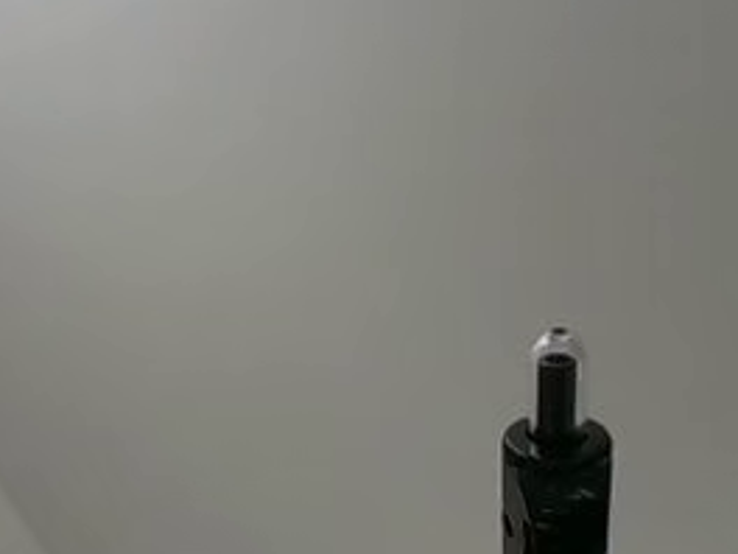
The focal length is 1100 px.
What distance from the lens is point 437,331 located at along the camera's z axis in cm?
58.8

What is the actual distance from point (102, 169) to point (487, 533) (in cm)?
32.0

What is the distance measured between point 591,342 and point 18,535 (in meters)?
0.603

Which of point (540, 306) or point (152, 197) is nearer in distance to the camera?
point (540, 306)

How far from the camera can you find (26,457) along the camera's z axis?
90.4 centimetres

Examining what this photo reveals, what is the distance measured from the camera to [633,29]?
0.457m

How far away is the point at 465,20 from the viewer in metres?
0.504

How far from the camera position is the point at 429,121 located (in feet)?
1.770

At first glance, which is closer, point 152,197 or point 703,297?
point 703,297

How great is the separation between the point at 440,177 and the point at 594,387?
128 millimetres

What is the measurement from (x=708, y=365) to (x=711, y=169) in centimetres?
9.4

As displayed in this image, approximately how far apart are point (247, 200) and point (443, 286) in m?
0.131

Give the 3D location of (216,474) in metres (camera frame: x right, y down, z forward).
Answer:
(-0.102, 0.135, 0.759)

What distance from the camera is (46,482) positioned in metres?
0.903

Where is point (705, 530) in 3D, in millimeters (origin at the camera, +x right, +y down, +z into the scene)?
(169, 127, 530)

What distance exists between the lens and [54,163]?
728 millimetres

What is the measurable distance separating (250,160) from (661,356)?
0.825ft

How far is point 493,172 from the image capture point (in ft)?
1.730

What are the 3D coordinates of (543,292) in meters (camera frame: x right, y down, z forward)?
(0.086, 0.008, 0.536)

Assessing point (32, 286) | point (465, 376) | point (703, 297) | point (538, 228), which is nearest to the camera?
point (703, 297)

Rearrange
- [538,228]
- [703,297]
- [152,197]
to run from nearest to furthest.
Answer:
[703,297], [538,228], [152,197]

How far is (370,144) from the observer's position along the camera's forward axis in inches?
22.29
